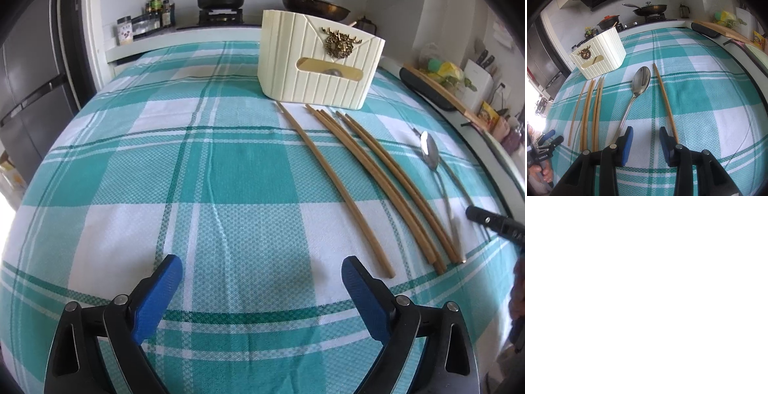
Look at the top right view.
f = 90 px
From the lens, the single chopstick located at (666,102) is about 15.0cm away.
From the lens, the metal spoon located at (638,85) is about 17.6cm away.
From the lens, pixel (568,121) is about 19.7cm away.
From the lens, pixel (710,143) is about 9.4cm away.
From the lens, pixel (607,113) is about 17.3cm away.
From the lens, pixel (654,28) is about 46.9cm away.
